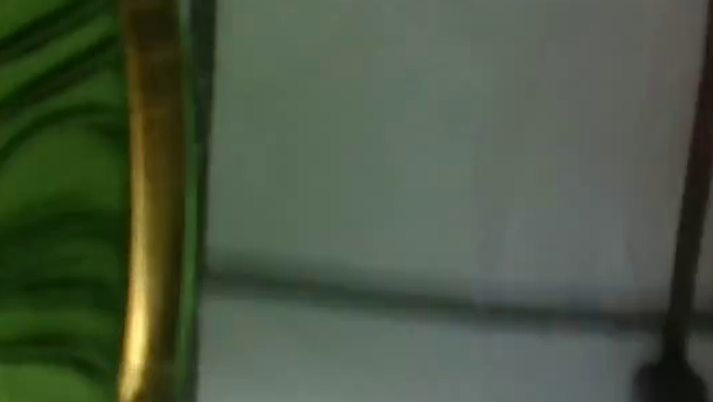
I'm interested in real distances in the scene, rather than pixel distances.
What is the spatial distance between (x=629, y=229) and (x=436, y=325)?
2.2 cm

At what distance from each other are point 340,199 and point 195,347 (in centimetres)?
2.2

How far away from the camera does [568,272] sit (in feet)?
0.395

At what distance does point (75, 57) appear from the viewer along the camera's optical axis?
121 mm

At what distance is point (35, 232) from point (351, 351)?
0.034 metres

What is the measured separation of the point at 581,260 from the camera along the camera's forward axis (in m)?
0.120

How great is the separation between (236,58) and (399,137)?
1.8 centimetres

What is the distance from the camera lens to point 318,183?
124 mm

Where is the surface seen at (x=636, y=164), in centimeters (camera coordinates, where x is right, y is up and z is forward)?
(2.8, 0.4, 11.9)

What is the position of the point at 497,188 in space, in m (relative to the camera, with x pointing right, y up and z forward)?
(0.014, 0.001, 0.120)

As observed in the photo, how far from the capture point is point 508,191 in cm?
12.0

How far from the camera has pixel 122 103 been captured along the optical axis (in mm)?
122

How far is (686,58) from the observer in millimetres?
120

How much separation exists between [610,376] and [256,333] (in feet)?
0.119

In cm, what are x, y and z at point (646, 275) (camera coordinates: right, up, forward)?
(2.9, -0.7, 12.0)

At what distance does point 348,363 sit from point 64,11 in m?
0.045

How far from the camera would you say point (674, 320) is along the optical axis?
0.122 m

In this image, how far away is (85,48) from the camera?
121 mm
